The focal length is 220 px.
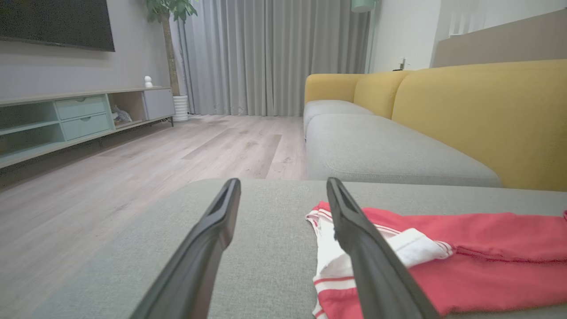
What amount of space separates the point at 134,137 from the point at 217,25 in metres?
2.197

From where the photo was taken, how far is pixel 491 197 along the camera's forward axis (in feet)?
1.322

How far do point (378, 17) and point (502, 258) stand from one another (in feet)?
11.355

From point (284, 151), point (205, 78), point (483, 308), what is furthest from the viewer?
point (205, 78)

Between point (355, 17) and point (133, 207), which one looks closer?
point (133, 207)

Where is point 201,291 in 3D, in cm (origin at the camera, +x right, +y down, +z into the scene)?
(-2.3, 3.5, 6.0)

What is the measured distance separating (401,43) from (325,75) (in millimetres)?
889

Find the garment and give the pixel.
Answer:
(487, 248)

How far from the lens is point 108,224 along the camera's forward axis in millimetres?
922

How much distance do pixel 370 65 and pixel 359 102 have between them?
107.7cm

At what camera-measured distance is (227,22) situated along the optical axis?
3.255 m

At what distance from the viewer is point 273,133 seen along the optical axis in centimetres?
251.2

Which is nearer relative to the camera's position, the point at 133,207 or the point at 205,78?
the point at 133,207

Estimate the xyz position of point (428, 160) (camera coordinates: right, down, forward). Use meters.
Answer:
(0.454, -0.026, 0.665)

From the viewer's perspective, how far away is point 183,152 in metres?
1.858

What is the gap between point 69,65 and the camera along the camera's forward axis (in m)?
1.757

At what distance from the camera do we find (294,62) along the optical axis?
134.00 inches

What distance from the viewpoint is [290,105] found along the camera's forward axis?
3.654 meters
